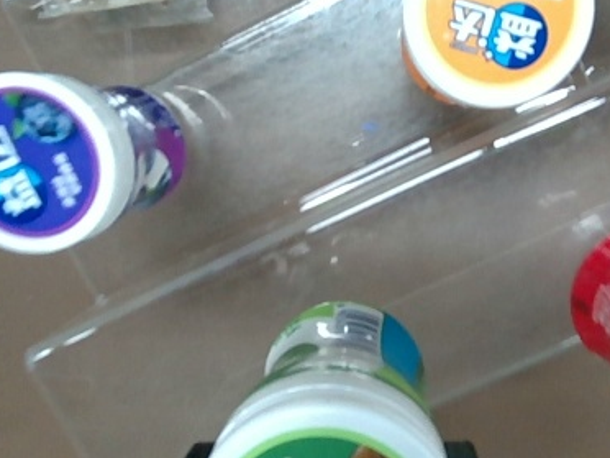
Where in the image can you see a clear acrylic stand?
(387, 183)

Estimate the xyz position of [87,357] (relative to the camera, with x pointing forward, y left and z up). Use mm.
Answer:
(237, 78, -46)

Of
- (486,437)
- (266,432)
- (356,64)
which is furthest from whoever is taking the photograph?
(486,437)

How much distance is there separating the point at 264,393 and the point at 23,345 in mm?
318

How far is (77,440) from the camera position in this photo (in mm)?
242

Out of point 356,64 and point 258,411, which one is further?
point 356,64

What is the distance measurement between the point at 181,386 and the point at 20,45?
0.787ft

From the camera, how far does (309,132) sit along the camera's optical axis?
357 mm

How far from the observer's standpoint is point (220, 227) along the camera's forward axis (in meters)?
0.374

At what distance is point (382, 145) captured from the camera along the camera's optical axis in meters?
0.352

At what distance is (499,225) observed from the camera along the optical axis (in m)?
0.209

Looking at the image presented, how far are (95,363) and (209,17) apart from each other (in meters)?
0.202

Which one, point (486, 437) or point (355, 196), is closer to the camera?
point (355, 196)

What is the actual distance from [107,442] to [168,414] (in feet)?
0.086

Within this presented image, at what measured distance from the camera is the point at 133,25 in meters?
0.362

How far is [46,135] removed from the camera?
7.83 inches

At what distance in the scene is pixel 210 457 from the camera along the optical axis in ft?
0.413

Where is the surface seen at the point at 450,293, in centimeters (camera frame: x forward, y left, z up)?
(21.6, -5.1, -2.2)
